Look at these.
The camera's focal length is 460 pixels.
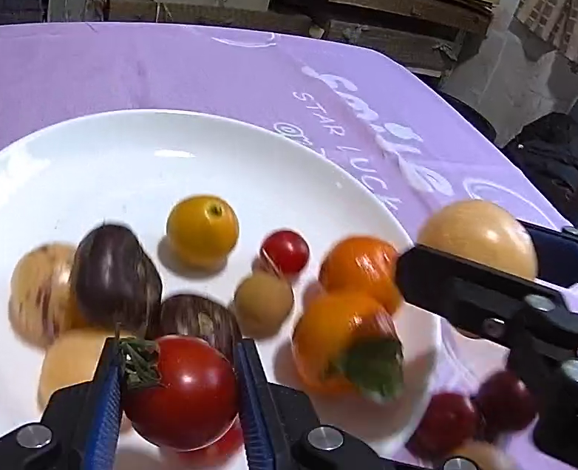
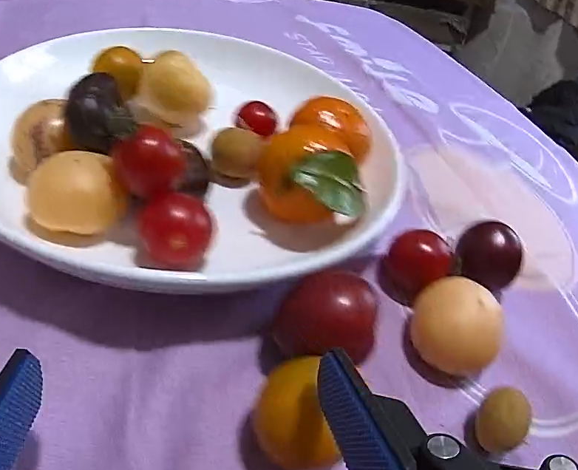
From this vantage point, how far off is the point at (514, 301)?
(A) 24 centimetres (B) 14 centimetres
A
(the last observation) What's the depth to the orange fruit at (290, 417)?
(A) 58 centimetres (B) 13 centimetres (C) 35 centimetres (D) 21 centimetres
B
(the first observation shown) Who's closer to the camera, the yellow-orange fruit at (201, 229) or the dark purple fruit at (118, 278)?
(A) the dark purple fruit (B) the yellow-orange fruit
A
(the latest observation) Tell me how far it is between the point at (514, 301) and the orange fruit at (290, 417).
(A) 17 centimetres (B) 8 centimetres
A
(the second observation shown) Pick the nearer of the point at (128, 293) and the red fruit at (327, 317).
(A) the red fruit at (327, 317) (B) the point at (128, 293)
A
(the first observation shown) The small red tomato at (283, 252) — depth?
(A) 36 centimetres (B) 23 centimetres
B
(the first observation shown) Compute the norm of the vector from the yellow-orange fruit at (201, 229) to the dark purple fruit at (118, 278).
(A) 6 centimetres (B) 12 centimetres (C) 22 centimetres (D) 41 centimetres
A
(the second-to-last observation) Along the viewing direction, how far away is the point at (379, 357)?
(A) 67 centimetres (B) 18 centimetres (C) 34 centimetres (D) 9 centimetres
B
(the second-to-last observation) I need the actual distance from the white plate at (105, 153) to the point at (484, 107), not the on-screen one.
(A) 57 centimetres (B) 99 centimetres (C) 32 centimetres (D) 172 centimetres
D
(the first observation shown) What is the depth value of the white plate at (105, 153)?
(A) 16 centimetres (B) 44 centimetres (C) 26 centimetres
C
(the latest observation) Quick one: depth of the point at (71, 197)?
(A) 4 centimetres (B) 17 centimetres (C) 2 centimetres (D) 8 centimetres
B
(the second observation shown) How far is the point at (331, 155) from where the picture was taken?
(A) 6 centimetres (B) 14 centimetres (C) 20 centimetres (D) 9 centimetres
C
